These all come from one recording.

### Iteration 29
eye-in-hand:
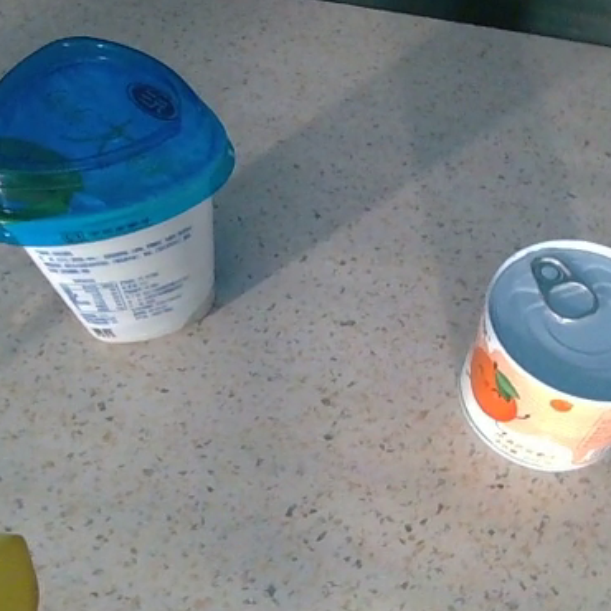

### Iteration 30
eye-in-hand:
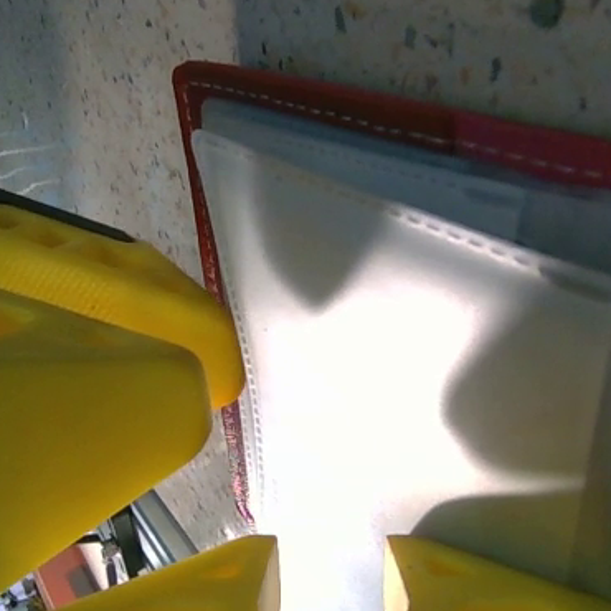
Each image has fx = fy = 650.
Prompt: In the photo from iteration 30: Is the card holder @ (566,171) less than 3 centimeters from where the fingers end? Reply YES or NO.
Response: NO

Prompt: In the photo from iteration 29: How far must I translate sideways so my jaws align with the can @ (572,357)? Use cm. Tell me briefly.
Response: Roughly 8.8 centimeters right for the can @ (572,357).

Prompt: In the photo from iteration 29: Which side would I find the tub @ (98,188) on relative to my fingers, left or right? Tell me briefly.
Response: From what I can see, left.

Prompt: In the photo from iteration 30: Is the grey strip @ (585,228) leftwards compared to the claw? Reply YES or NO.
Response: NO

